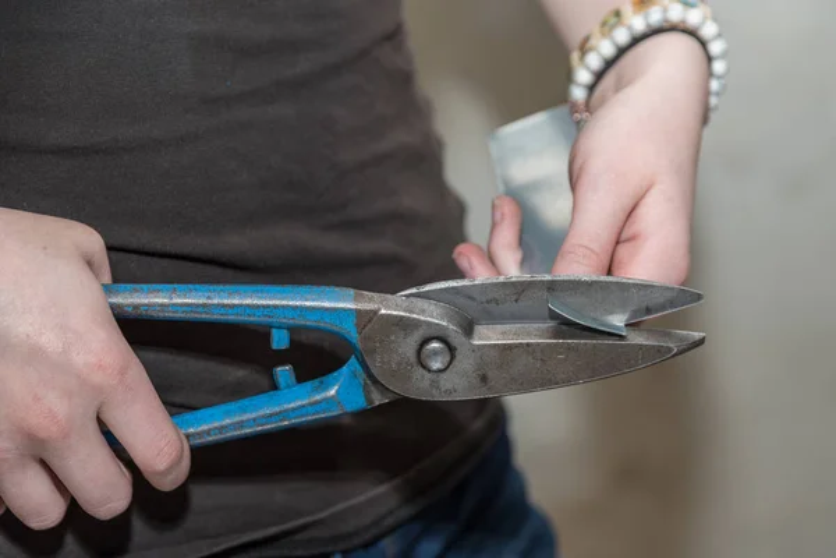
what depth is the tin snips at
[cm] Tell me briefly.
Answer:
Somewhere near 54.1 cm.
